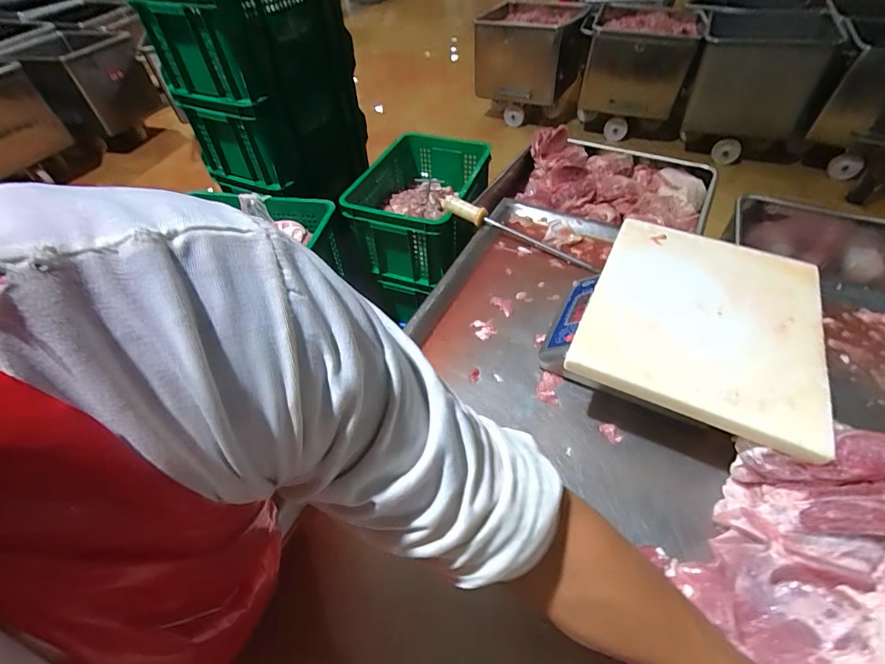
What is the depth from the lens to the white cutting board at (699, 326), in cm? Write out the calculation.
Edges: (564, 354), (835, 456)
Physical span across the view ~ 42.4 cm
Span in the image = sqrt((835 - 564)**2 + (456 - 354)**2) = 290 px
Focal length ~ 410 px
Distance = focal length * physical span / span in the image = 410 * 42.4 / 290 = 59.9 cm
